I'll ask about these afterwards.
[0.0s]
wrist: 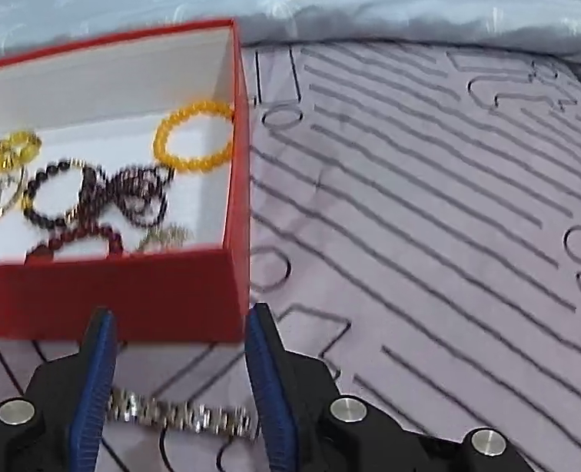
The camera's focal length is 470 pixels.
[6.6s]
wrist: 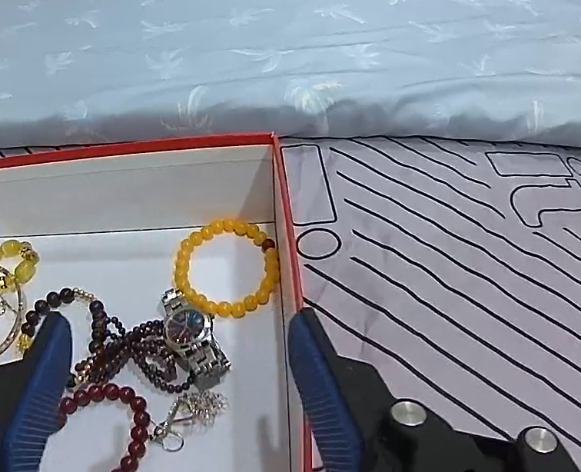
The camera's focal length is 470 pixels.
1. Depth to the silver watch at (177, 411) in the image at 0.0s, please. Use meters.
About 0.182 m.
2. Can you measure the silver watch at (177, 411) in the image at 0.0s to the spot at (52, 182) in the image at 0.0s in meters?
About 0.176 m.
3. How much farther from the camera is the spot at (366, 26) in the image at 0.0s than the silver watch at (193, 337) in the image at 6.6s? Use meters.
0.133 m.
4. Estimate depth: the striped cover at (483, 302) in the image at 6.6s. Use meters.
About 0.249 m.
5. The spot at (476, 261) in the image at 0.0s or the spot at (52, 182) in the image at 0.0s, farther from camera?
The spot at (52, 182) in the image at 0.0s.
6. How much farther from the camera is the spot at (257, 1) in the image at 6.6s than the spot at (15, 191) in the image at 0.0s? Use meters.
0.186 m.
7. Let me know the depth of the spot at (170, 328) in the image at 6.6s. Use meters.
About 0.218 m.
